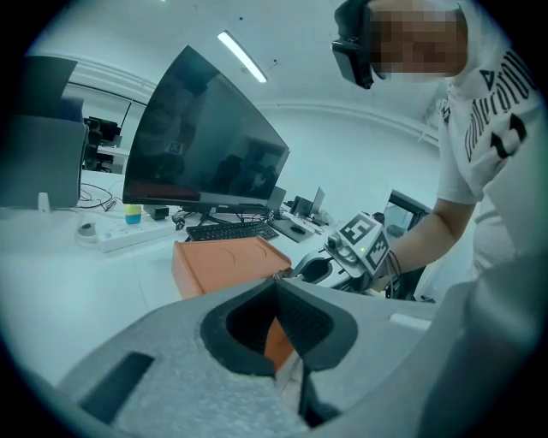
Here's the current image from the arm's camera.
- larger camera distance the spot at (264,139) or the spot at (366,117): The spot at (366,117)
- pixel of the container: (224,261)
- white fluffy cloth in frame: N
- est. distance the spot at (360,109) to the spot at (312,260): 109.9 inches
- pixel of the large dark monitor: (206,146)
